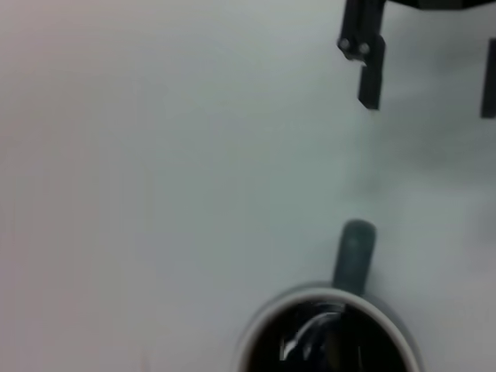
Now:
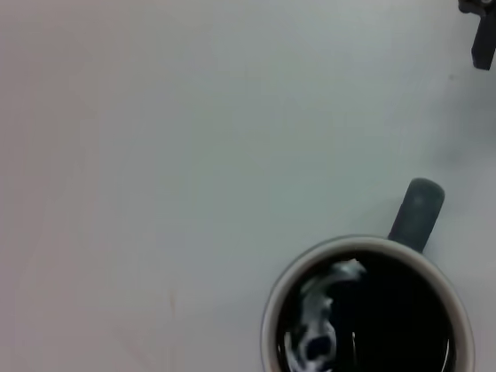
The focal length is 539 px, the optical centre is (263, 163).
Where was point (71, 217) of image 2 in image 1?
[36, 299]
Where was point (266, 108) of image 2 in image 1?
[212, 167]
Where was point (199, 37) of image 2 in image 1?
[140, 106]
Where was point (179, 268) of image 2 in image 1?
[148, 335]
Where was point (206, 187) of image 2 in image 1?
[164, 251]
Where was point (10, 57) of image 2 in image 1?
out of view
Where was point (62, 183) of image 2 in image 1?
[23, 266]
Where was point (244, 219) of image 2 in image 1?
[204, 277]
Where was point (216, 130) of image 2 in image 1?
[168, 193]
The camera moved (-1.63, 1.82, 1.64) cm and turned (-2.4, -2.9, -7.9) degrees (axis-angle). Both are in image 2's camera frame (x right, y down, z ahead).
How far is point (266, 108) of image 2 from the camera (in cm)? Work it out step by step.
In image 1: (212, 167)
Lens distortion: small
Corrected for the turn = (212, 167) rotated by (2.4, 2.9, 7.9) degrees = (241, 139)
Shift in y = 139 − 108 = 31 px
Pixels from centre = 139 − 163 = -24 px
Depth = (focal length × move down − pixels from centre × move ahead) ÷ shift = (539 × 1.82 − (-24) × 1.64) ÷ 31 = (980.98 − (-39.36)) ÷ 31 = 1020.34 ÷ 31 = 32.9 cm
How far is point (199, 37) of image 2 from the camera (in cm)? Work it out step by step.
In image 1: (140, 106)
Lens distortion: small
Corrected for the turn = (140, 106) rotated by (2.4, 2.9, 7.9) degrees = (178, 69)
Shift in y = 69 − 37 = 32 px
Pixels from centre = 69 − 163 = -94 px
Depth = (focal length × move down − pixels from centre × move ahead) ÷ shift = (539 × 1.82 − (-94) × 1.64) ÷ 32 = (980.98 − (-154.16)) ÷ 32 = 1135.14 ÷ 32 = 35.5 cm
